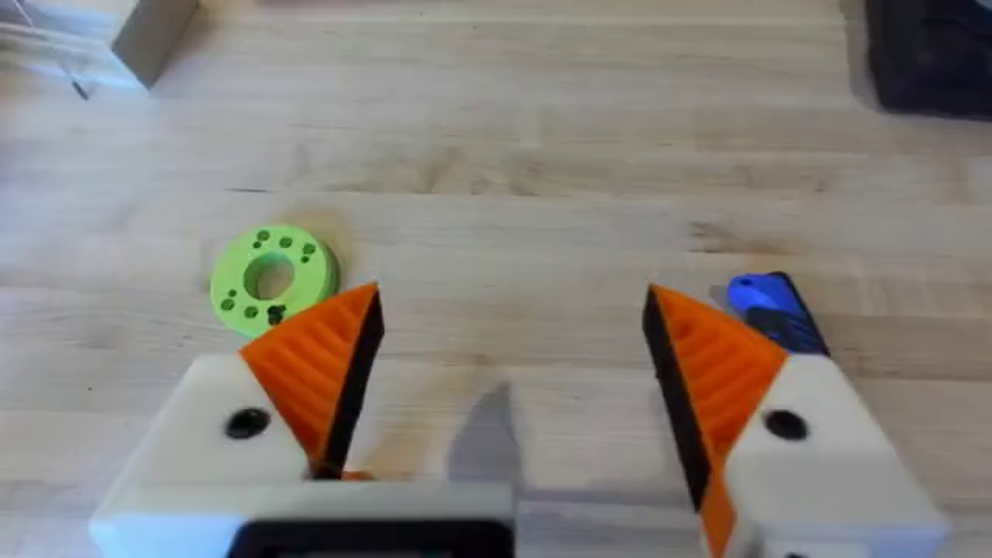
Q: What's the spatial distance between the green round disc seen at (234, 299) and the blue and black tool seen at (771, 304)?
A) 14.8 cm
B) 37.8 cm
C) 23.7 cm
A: B
